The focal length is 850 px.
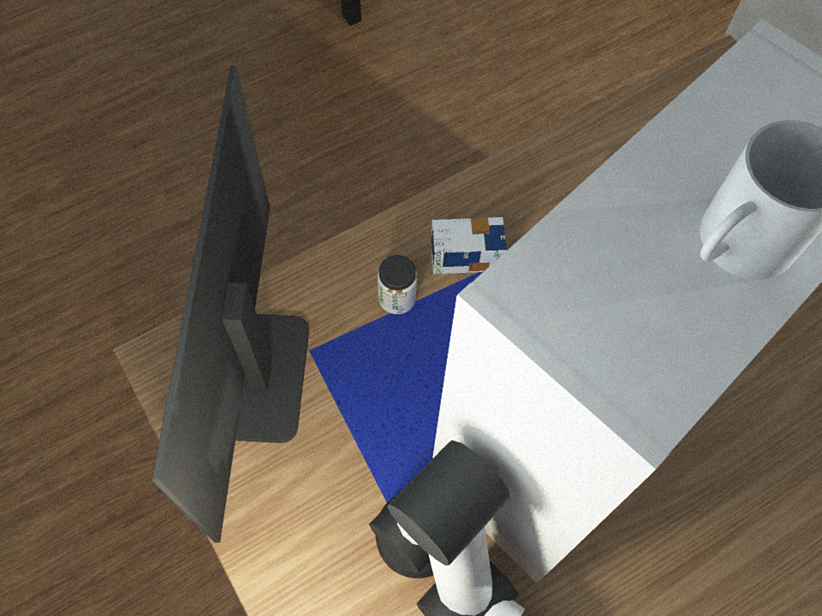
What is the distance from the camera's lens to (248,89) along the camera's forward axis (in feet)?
9.321

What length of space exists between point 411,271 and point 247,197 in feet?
0.944

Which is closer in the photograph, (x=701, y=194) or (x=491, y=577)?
(x=701, y=194)

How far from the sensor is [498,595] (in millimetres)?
1132

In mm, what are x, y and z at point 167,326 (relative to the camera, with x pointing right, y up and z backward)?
(-409, -31, -1425)

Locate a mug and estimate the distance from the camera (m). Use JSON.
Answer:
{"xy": [760, 214], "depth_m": 0.689}

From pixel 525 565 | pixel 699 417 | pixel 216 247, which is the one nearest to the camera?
pixel 699 417

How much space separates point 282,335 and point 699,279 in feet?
2.637

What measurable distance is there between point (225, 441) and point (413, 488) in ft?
1.195

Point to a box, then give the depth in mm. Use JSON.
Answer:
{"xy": [467, 244], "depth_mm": 1421}

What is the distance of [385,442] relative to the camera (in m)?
1.343

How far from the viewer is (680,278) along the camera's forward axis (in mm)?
765

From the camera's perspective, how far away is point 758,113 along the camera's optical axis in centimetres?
85.0

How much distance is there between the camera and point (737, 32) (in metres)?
1.714

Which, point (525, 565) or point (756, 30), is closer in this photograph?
point (756, 30)

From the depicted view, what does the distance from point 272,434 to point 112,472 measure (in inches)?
44.09

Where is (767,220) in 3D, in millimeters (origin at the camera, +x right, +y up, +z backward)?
(290, 71, -689)

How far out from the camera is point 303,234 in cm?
259.7

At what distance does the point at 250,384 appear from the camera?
1.344 metres
